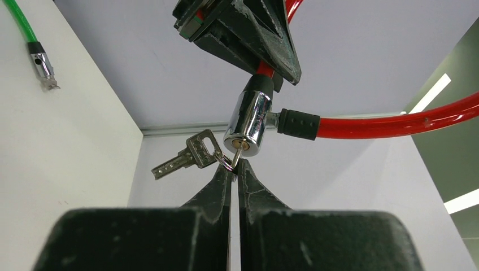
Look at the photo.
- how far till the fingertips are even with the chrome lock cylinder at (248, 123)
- about 0.9 in
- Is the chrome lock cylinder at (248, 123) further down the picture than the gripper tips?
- no
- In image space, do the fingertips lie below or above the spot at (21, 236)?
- above
